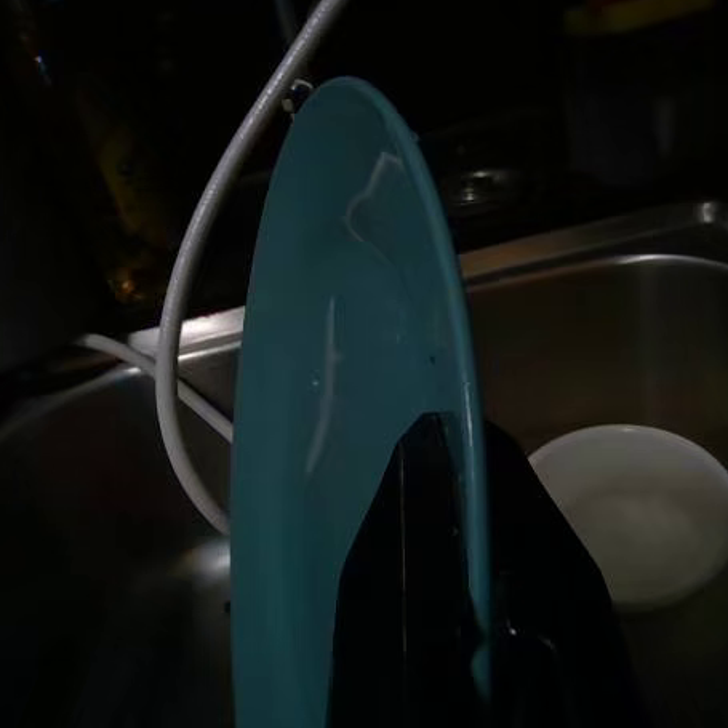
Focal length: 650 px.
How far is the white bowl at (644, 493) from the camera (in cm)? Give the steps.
True span ≈ 12.8 cm
Edge pixels: (603, 425), (700, 586)
Span in pixels = √((700 - 603)² + (586 - 425)²) = 188 px
Depth = focal length · true span / span in pixels = 650 · 12.8 / 188 = 44.3 cm
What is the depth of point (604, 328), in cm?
44.7
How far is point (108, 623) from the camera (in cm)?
45.7
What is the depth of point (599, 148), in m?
0.475
